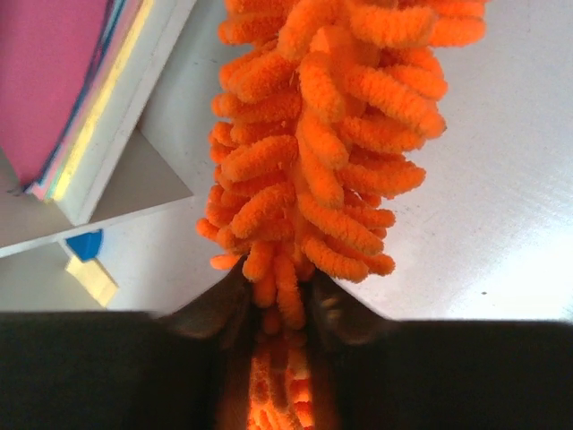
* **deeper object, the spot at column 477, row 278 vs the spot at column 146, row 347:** spot at column 477, row 278
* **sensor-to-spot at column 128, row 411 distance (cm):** 4
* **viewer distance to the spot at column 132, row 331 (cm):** 4
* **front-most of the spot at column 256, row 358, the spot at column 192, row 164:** spot at column 256, row 358
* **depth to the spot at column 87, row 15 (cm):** 17
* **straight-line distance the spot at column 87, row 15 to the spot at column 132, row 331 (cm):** 20
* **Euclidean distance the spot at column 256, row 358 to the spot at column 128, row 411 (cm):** 8
